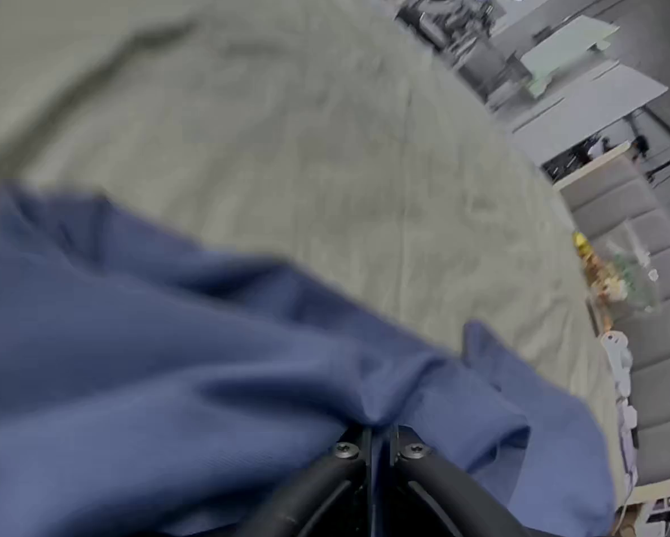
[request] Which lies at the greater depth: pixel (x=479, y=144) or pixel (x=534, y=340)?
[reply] Pixel (x=479, y=144).
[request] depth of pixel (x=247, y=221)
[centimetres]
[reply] I'd estimate 14 cm.
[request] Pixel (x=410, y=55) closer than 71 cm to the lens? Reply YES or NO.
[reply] YES
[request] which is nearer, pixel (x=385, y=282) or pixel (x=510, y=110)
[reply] The nearer one is pixel (x=385, y=282).
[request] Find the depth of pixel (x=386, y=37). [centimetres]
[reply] It's roughly 47 cm from the lens.
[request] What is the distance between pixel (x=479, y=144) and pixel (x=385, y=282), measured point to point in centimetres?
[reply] About 44 cm.
